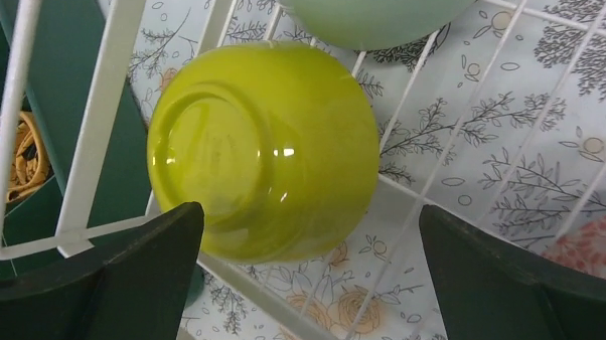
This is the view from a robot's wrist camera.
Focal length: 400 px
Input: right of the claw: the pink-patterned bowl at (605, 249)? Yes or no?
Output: Yes
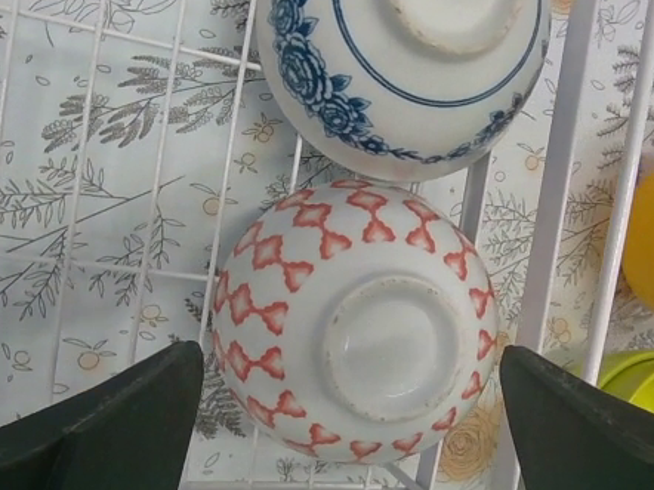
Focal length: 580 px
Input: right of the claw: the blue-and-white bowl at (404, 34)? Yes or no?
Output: Yes
